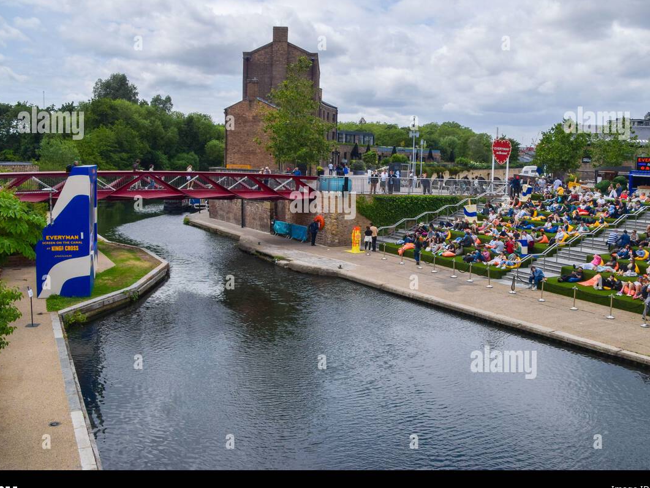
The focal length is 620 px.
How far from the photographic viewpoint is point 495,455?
12323 mm

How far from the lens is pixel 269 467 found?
38.4 ft

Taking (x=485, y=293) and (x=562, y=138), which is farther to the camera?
(x=562, y=138)

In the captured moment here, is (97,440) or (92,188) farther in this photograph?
(92,188)

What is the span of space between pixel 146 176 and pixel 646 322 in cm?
2274

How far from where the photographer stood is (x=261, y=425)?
44.1ft

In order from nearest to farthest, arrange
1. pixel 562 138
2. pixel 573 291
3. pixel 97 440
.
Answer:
pixel 97 440, pixel 573 291, pixel 562 138

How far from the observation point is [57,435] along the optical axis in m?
11.5

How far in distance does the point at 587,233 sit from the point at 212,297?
55.7 ft

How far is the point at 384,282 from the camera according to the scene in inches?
1046

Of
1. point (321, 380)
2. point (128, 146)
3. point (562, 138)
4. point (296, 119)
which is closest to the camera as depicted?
point (321, 380)

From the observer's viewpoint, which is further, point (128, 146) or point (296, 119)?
point (128, 146)

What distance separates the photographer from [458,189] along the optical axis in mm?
40811

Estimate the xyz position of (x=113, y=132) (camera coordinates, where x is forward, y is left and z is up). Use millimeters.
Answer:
(78268, 26816, 14151)

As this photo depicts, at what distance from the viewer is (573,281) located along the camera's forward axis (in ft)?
79.2

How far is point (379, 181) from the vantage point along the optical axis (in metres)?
38.5

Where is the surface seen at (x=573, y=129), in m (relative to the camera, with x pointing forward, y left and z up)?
(59.06, -23.69, 10.89)

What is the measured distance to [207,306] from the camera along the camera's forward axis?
78.0 ft

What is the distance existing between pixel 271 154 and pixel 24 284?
95.9ft

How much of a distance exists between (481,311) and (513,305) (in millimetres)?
1619

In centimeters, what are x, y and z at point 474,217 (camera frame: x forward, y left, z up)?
(3573, -859, 154)

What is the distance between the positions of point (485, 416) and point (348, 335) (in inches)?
268

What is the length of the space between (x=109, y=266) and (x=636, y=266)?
22247 mm
